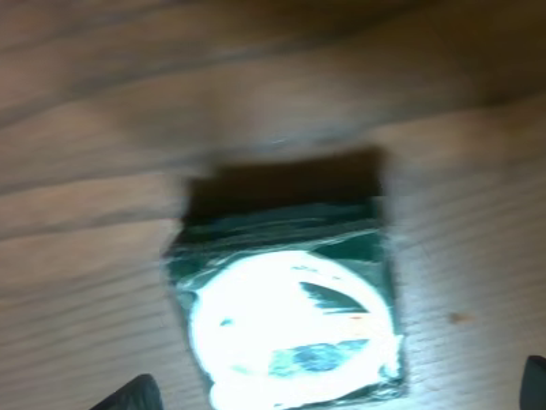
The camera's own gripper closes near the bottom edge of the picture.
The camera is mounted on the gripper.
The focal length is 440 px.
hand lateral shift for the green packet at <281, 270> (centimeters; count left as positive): 1.3
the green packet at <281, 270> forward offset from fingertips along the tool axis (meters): 0.029
